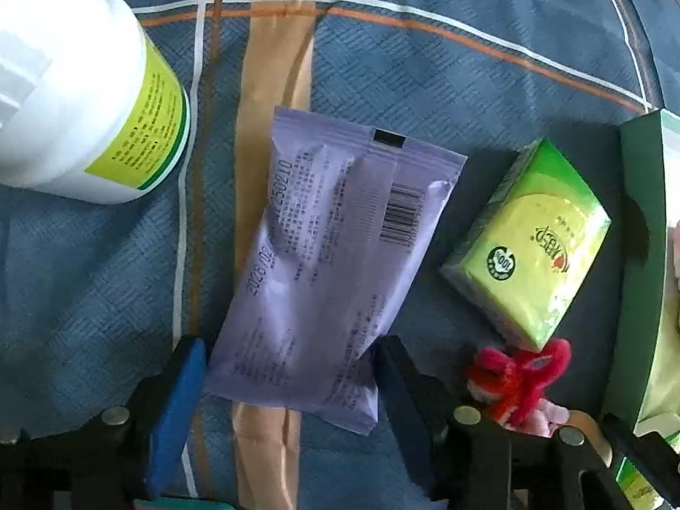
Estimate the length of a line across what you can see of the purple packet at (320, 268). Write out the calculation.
Physical span ≈ 5.0 cm
Edges: (252, 250), (407, 291)
Span in pixels = √((407 − 252)² + (291 − 250)²) = 160 px
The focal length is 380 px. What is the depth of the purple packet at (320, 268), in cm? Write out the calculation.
Depth = focal length × physical span / span in pixels = 380 × 5.0 / 160 = 11.9 cm
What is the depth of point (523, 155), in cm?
11.9
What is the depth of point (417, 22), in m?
0.124
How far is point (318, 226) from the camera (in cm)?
11.4
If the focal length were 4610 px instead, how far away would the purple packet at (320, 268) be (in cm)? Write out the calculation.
Depth = focal length × physical span / span in pixels = 4610 × 5.0 / 160 = 144.1 cm
